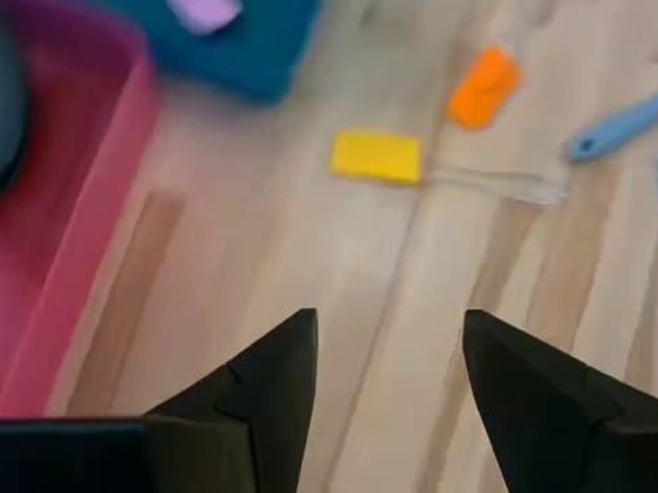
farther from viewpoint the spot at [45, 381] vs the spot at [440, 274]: the spot at [440, 274]
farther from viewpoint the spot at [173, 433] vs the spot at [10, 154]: the spot at [10, 154]
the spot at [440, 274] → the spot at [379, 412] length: 100mm
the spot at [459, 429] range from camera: 294mm
